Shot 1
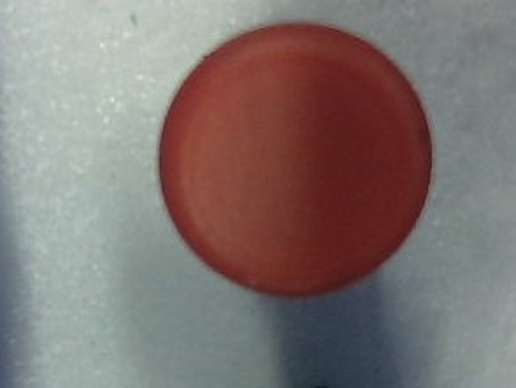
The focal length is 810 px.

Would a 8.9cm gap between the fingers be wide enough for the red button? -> Yes.
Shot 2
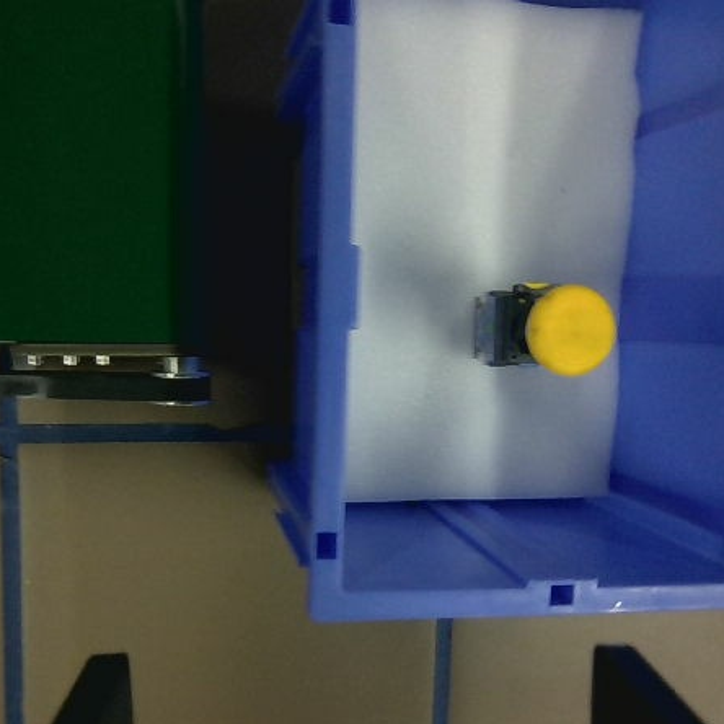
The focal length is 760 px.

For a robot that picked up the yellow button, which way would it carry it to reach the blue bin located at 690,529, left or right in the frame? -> Right.
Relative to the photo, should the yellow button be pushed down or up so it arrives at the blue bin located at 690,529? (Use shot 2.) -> Down.
